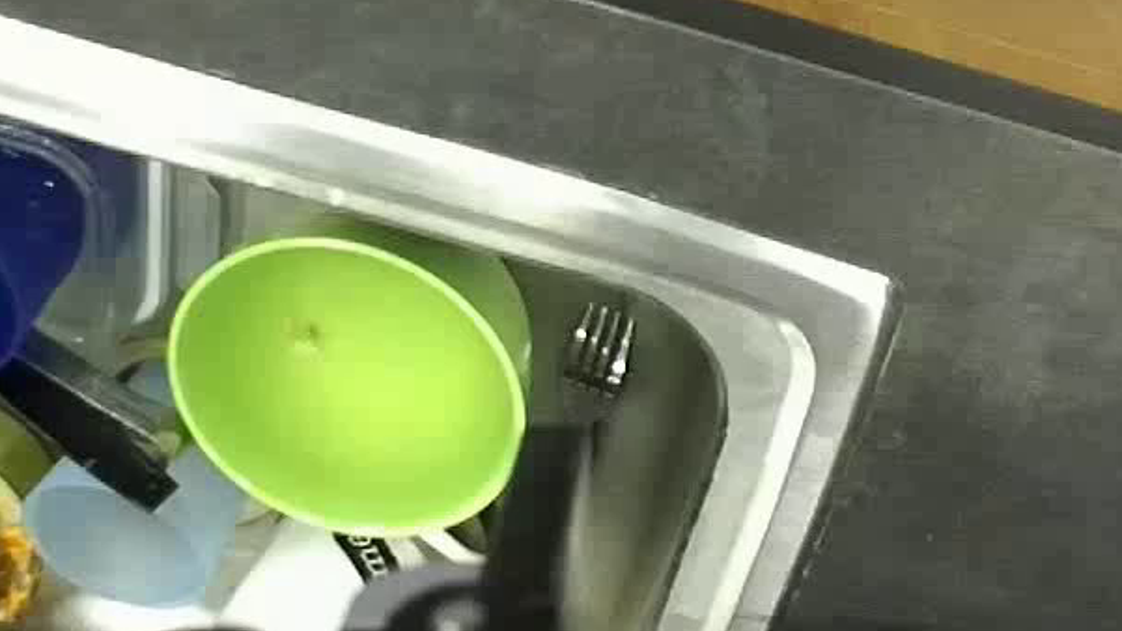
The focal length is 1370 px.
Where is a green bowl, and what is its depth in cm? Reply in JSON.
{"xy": [351, 329], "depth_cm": 58.4}
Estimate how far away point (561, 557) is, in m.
0.129
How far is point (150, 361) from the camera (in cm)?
58.4
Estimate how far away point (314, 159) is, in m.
0.436
